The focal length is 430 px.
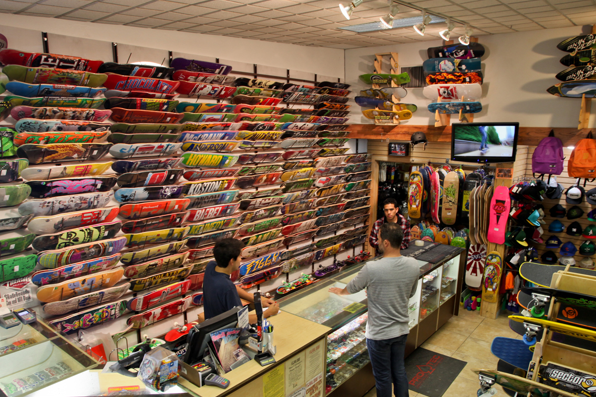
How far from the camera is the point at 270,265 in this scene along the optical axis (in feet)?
21.8

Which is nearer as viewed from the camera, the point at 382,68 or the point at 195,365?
the point at 195,365

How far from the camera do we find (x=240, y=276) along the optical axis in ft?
20.3

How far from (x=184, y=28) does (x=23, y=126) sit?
90.5 inches

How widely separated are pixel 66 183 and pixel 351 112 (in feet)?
18.7

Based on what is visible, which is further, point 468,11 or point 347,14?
point 468,11

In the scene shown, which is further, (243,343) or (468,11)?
(468,11)

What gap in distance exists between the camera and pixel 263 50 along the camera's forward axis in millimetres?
6605

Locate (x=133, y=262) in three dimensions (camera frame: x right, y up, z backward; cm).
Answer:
(-179, -71, -462)

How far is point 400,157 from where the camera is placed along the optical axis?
27.2 ft

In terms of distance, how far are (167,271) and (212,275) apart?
171cm

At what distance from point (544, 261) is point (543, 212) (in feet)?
2.47

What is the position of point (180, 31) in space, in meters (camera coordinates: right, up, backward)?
(-1.46, 2.04, -5.46)

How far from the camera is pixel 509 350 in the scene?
3354 mm

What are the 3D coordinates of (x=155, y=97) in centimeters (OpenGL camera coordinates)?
(-161, 112, -493)

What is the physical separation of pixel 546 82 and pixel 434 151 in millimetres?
1977

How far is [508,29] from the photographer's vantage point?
6.27 metres

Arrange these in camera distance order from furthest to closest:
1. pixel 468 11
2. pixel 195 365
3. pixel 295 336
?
pixel 468 11, pixel 295 336, pixel 195 365

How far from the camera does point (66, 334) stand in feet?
13.5

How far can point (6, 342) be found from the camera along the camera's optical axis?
3.32 meters

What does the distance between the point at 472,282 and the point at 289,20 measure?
183 inches

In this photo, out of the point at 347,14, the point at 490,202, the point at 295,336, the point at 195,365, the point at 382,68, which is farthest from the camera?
the point at 382,68

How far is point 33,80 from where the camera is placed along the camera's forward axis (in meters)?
3.90
